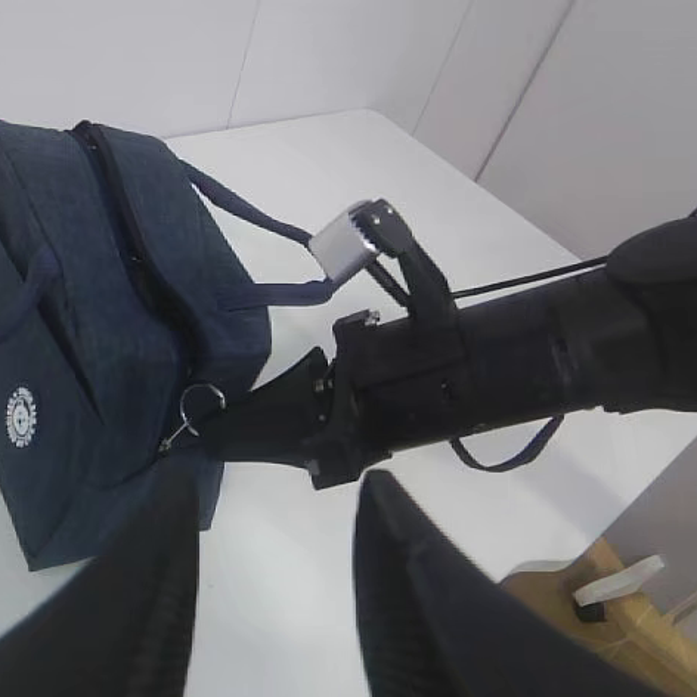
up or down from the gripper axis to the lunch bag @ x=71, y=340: down
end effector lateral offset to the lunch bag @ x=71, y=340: left 10 centimeters
